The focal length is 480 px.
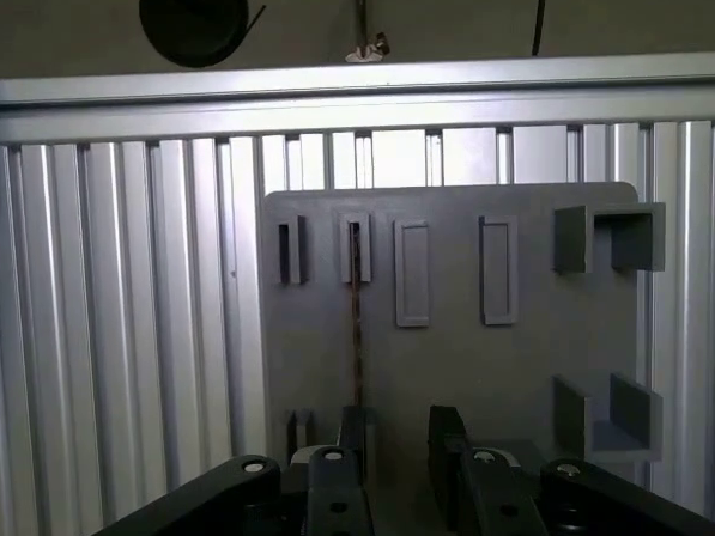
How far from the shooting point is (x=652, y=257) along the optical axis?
0.22 meters

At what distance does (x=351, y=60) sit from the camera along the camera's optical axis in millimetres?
714

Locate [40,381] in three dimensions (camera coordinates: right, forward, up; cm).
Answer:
(-18.6, 27.3, -6.6)

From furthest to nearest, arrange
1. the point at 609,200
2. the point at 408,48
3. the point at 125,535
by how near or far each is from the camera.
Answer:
the point at 408,48 > the point at 609,200 > the point at 125,535

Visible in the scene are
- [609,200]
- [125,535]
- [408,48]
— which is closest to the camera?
[125,535]

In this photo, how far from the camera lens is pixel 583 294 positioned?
0.26 meters

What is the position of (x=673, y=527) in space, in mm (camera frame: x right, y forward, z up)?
(56, 82, -46)

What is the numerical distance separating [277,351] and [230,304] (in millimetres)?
39

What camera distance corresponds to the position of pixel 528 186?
25.4 cm

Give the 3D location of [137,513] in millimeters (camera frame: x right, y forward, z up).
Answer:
(-41, 86, -46)

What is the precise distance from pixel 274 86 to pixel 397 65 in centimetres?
6.8

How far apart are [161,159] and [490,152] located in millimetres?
186

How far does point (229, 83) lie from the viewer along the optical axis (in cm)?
26.2

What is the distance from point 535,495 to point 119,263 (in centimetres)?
24.7

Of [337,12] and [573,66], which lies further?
[337,12]

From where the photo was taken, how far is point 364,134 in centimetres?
26.6

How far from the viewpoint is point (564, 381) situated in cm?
25.1

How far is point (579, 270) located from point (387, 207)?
10.1 cm

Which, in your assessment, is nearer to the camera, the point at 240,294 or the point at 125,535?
the point at 125,535

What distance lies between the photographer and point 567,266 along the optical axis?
24.0cm

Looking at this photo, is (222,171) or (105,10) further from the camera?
(105,10)

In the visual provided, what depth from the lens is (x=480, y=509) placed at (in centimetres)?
8.7

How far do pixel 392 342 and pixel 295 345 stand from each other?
0.176 ft
